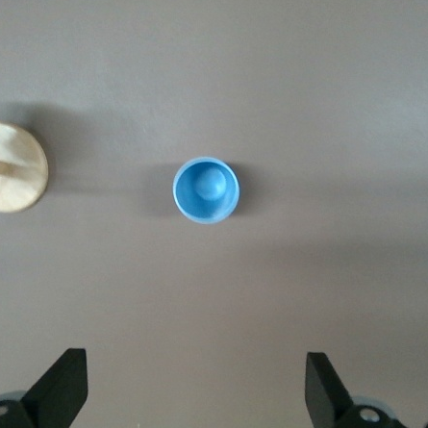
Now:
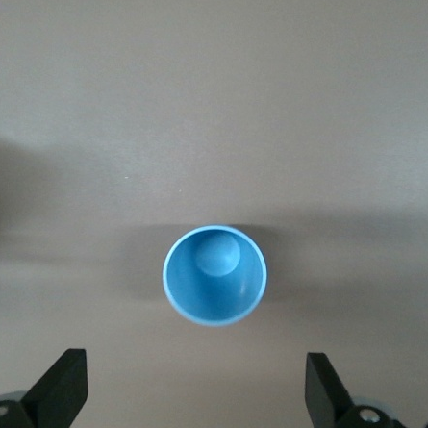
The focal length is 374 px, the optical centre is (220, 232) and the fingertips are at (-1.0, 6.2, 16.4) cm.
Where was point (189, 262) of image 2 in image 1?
[191, 188]
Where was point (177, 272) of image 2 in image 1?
[182, 192]
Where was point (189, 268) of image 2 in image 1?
[190, 192]
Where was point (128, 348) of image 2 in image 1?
[150, 252]
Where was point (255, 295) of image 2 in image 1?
[232, 203]
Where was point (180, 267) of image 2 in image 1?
[184, 190]
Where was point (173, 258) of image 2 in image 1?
[179, 183]
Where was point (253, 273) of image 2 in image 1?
[232, 191]
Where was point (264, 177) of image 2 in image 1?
[242, 128]
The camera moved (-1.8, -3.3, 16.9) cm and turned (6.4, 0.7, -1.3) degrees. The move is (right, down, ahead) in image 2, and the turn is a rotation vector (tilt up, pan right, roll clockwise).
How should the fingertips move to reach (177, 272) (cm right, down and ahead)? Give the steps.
In image 1: (182, 192)
Lens distortion: small
With the camera's turn undone = (182, 192) rotated by (-6.4, -0.7, 1.3) degrees = (178, 233)
Disparity in y = 233 − 272 = -39 px
Pixels from centre = 233 − 232 = 1 px
Depth = (focal length × move down − pixels from centre × move ahead) ÷ disparity = (374 × (-3.3) − 1 × 16.9) ÷ (-39) = (-1234.2 − 16.9) ÷ (-39) = -1251.1 ÷ (-39) = 32.1 cm
Right of the camera = (x − centre x) × depth ÷ focal length = (177 − 220) × 32.1 ÷ 374 = -3.7 cm
Down from the camera = (y − centre y) × depth ÷ focal length = (272 − 232) × 32.1 ÷ 374 = 3.4 cm
Offset = (right, down, depth) − fingertips = (-3.7, 3.4, 32.1) − (-1.0, 6.2, 16.4) = (-2.7, -2.8, 15.7) cm
Between the fingers? no
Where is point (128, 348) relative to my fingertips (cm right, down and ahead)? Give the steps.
In image 1: (150, 252)
Lens distortion: small
With the camera's turn undone = (150, 252) rotated by (-6.4, -0.7, 1.3) degrees = (143, 293)
Disparity in y = 293 − 348 = -55 px
Pixels from centre = 293 − 232 = 61 px
Depth = (focal length × move down − pixels from centre × move ahead) ÷ disparity = (374 × (-3.3) − 61 × 16.9) ÷ (-55) = (-1234.2 − 1030.9) ÷ (-55) = -2265.1 ÷ (-55) = 41.2 cm
Right of the camera ≈ -10.2 cm
Down from the camera ≈ 12.9 cm
Offset = (right, down, depth) − fingertips = (-10.2, 12.9, 41.2) − (-1.0, 6.2, 16.4) = (-9.2, 6.7, 24.8) cm
Between the fingers? no
